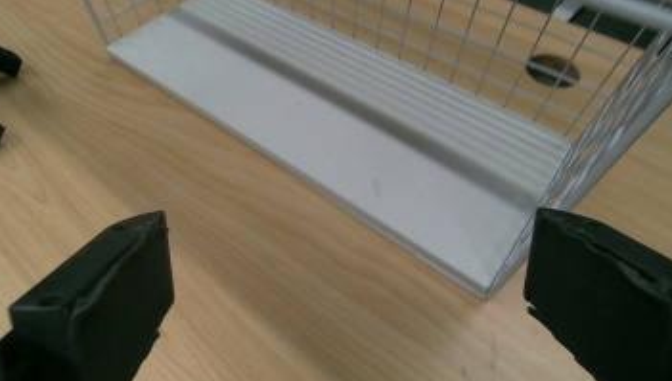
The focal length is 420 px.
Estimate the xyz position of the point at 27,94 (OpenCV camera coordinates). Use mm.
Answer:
(-290, -90, 375)

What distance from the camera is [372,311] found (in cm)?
27.2

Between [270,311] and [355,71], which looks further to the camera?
[355,71]

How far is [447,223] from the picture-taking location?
299mm

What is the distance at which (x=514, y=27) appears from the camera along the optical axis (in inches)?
17.76

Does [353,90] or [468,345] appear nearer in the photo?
[468,345]

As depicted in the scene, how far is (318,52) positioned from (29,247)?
0.293 meters

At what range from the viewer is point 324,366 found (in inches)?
9.88

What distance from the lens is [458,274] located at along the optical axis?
281 millimetres

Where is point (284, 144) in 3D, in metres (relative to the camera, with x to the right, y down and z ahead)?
(-0.042, -0.037, 0.336)

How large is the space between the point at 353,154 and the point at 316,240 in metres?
0.077

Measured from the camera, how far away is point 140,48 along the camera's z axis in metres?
0.397

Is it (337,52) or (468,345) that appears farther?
(337,52)

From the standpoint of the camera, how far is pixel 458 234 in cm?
29.4

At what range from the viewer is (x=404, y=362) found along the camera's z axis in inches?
9.99

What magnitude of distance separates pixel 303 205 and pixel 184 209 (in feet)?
0.297

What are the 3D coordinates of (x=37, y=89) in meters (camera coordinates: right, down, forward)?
(-0.285, -0.097, 0.380)

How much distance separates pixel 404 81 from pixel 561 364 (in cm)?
25.3

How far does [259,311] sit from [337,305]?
5.2 cm

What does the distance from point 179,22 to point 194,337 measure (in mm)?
323

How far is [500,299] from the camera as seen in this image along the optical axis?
280mm
